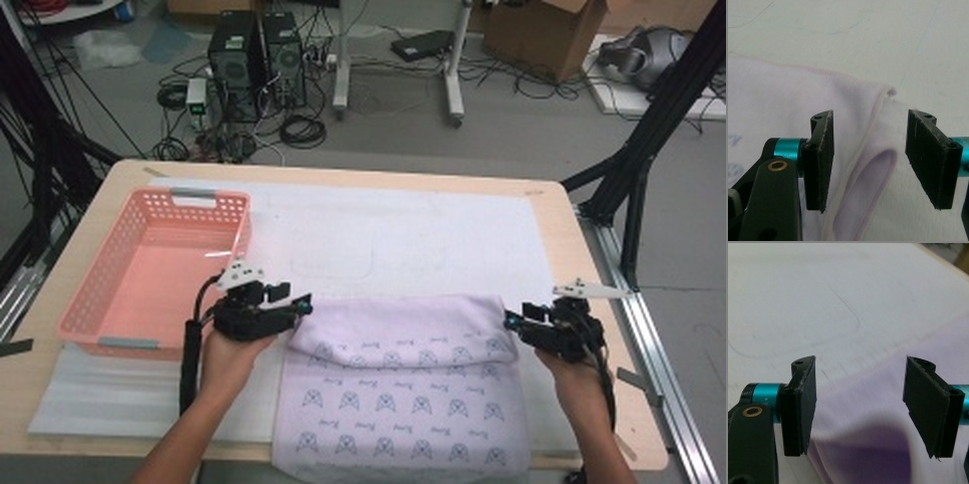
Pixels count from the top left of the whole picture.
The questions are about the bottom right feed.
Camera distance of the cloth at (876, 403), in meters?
0.187 m
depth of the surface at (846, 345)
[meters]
0.223 m
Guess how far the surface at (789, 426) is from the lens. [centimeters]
7.3 cm
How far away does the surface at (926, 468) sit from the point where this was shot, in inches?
6.4 in
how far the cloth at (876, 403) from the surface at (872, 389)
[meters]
0.014 m
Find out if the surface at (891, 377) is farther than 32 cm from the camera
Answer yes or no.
no
